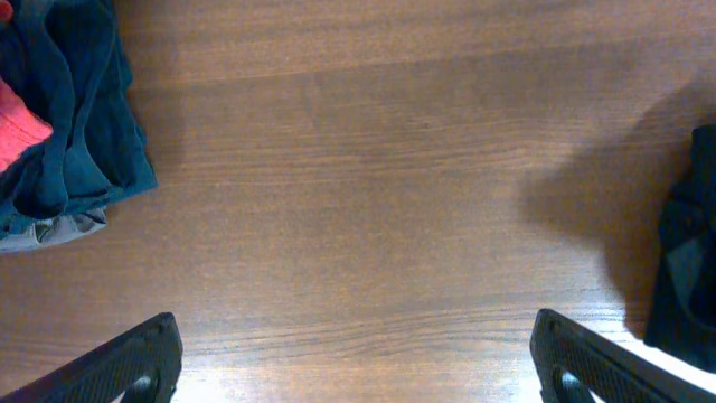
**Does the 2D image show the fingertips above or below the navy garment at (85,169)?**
Below.

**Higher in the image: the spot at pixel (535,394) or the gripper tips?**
The gripper tips.

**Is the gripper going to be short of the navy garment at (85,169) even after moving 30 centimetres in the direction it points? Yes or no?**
No.

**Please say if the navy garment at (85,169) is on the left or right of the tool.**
left

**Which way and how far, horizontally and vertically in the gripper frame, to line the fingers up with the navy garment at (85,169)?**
22.5 centimetres to the left, 3.4 centimetres down.

